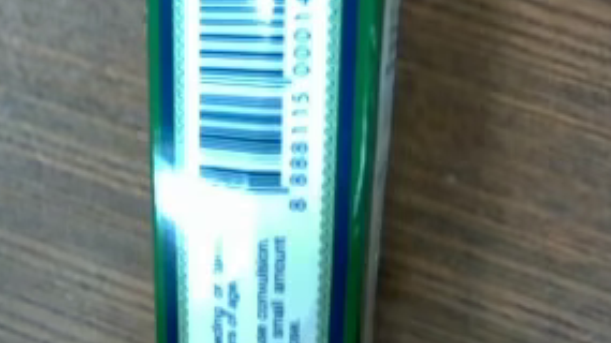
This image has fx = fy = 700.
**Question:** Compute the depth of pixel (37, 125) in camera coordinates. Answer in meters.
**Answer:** Around 0.113m.

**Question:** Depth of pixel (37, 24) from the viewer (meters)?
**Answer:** Close to 0.109m.

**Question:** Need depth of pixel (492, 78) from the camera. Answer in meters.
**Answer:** About 0.102m from the camera.

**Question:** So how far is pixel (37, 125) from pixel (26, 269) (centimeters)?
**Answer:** It comes to 2.6cm.

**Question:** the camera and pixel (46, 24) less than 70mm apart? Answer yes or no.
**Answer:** no

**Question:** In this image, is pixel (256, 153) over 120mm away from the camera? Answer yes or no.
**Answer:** no

